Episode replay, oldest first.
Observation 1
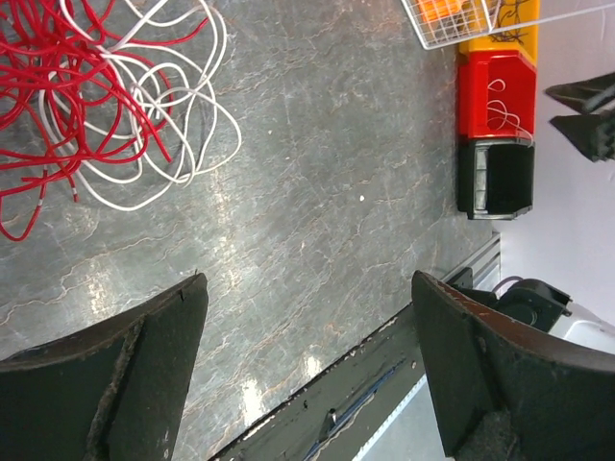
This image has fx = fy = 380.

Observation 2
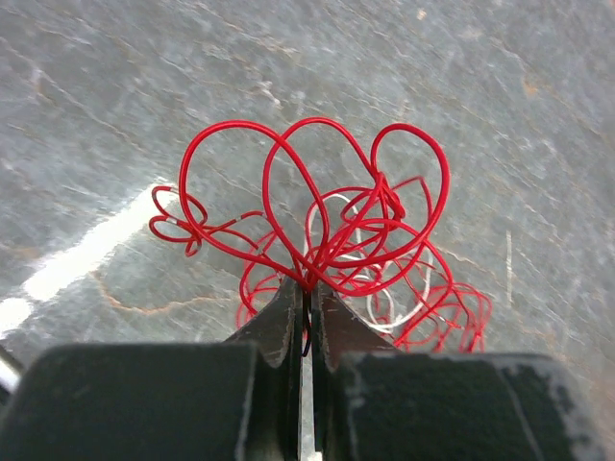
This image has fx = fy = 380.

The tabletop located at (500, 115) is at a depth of 33.2 cm.
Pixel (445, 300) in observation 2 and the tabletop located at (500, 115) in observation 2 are 17.0 cm apart.
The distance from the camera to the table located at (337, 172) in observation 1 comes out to 35.0 cm.
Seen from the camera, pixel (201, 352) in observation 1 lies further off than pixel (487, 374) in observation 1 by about 16.5 cm.
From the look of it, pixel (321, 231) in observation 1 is 33.7 cm from the camera.
